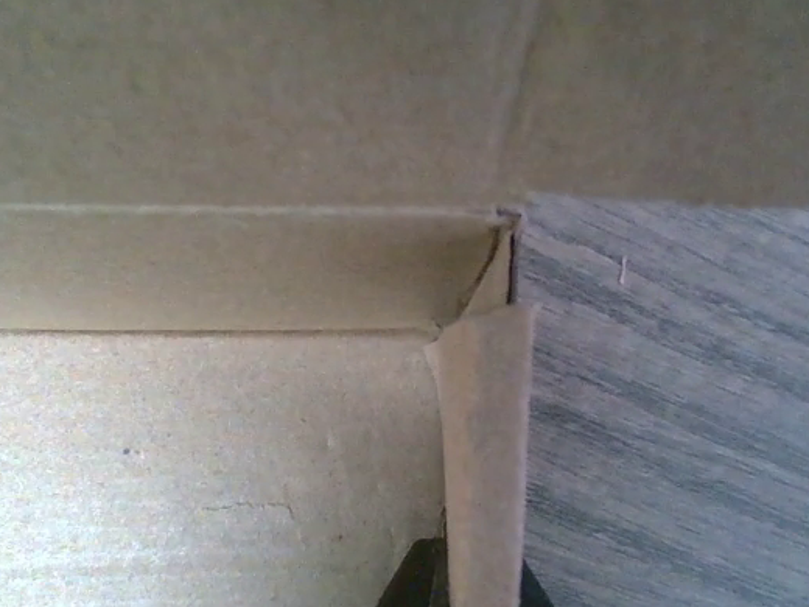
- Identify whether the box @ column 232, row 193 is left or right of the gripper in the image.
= left
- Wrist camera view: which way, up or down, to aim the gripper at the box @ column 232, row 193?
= up
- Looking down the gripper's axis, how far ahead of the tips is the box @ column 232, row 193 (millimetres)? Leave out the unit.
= 27
